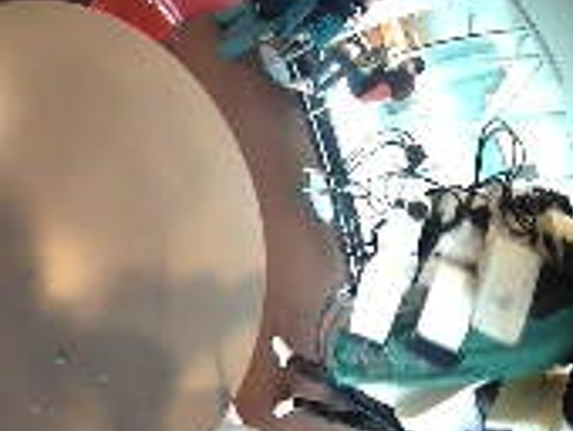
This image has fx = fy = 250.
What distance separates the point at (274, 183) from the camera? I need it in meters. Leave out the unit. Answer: 2.208
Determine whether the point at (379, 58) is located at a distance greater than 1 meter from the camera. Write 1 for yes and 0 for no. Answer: 1
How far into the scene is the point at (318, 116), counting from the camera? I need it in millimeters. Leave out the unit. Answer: 3113
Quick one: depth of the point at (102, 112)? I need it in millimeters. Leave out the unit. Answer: 354
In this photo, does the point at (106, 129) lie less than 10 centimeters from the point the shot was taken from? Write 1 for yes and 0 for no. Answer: 0
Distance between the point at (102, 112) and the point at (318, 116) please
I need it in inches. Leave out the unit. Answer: 119.4
